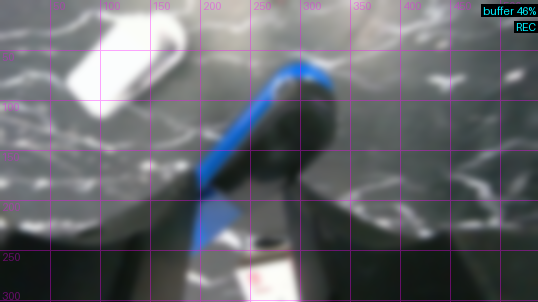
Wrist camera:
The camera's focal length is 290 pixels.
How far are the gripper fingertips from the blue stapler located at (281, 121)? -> I'd put it at 1.8 inches.
